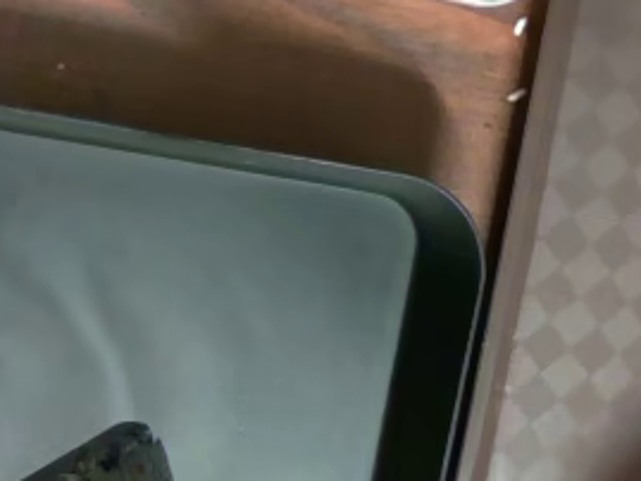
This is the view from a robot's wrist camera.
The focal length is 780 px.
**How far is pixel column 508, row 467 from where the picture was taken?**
Maybe 25.2 cm.

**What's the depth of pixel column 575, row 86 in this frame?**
Roughly 23.3 cm.

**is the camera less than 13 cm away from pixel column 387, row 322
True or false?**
False

